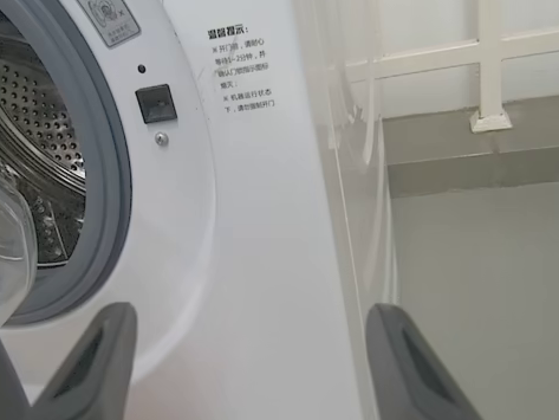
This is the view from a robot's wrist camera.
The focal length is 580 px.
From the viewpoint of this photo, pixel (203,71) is 30.0 cm away.
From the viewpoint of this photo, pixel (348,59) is 43.3 cm away.
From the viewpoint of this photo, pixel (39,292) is 42.3 cm away.
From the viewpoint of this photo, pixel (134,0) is 30.5 cm away.
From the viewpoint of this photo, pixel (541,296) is 79.1 cm away.
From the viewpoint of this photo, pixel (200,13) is 28.6 cm away.
